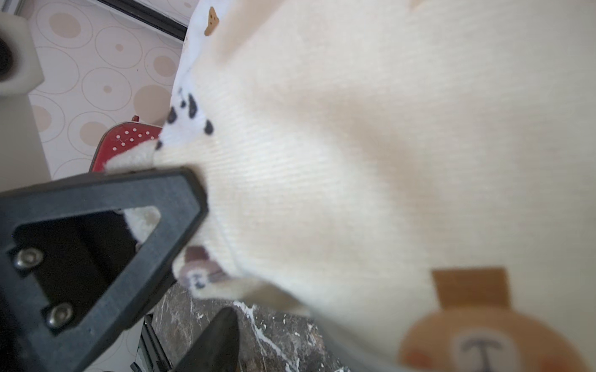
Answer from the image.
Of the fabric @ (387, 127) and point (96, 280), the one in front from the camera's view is the fabric @ (387, 127).
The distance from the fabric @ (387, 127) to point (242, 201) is 4.0 centimeters.
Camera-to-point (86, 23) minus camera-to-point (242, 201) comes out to 61.8 centimeters.
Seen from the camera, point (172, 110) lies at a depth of 9.6 centimeters.
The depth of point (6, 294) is 10.1 centimeters.
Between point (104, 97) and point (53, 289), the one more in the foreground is point (53, 289).
